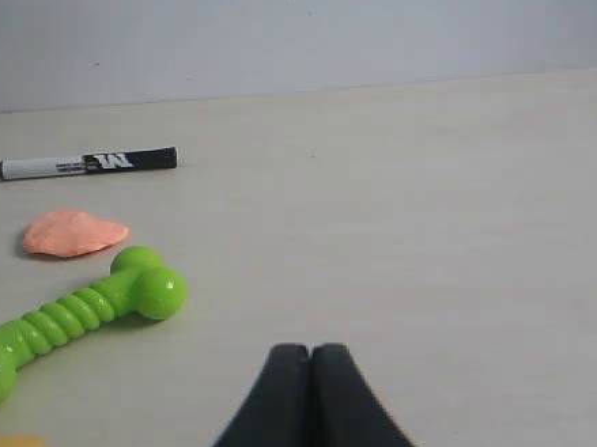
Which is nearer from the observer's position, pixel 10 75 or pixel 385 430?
pixel 385 430

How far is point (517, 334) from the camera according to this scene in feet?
1.260

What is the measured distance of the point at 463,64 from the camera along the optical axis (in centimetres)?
70.3

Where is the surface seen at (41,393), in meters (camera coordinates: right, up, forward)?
(-0.137, -0.090, 0.363)

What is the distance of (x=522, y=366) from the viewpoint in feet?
1.195

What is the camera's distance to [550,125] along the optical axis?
60.9 cm

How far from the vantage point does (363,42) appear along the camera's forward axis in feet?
2.223

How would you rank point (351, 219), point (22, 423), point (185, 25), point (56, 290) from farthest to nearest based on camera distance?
point (185, 25), point (351, 219), point (56, 290), point (22, 423)

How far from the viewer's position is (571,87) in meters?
0.681

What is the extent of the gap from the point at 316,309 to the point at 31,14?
0.419 m

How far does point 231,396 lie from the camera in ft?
1.166

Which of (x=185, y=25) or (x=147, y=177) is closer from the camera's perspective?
(x=147, y=177)

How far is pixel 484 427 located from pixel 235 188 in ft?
0.920

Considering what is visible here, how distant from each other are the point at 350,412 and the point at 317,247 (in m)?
0.373

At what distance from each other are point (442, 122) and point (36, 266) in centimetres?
37.4

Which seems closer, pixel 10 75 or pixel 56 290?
pixel 56 290

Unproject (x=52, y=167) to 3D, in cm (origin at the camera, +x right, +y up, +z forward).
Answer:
(-20.3, 4.6, 55.7)

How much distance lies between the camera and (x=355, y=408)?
0.092m

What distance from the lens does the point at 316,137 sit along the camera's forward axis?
1.997 ft

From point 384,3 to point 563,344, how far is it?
0.404m

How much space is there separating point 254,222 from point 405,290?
13.1 centimetres

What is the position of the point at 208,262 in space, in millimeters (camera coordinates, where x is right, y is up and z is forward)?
(-61, -27, 456)

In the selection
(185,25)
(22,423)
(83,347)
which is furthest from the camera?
(185,25)
